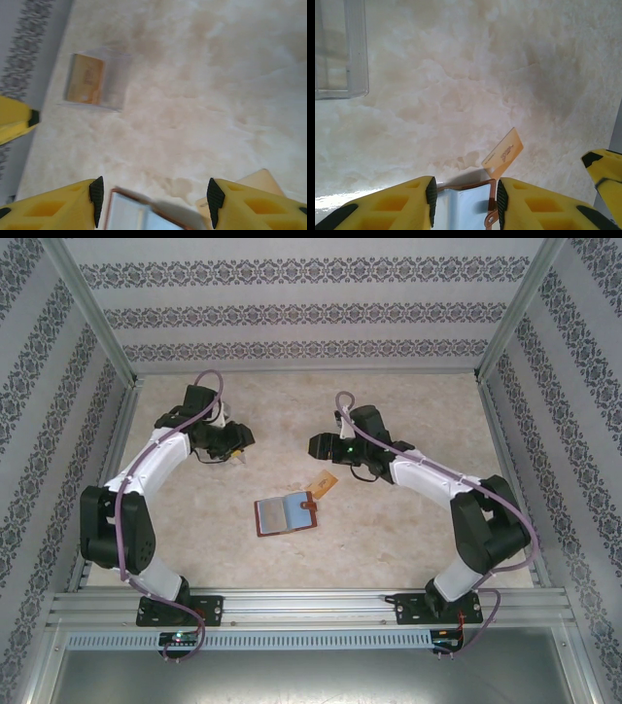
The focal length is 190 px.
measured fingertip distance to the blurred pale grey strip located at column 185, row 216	153 millimetres
